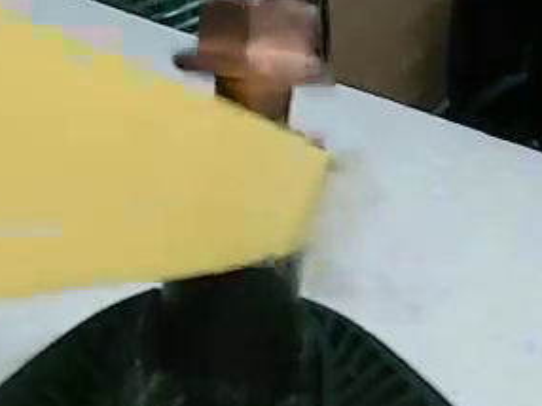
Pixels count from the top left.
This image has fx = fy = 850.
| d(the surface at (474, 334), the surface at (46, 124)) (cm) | 28.3 |
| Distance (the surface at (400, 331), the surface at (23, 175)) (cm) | 27.4 |
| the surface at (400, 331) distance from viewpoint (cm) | 33.1 |
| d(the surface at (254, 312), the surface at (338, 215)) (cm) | 28.0 |
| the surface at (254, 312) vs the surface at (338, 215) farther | surface at (338, 215) |
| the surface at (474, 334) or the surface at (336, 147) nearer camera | surface at (474, 334) |
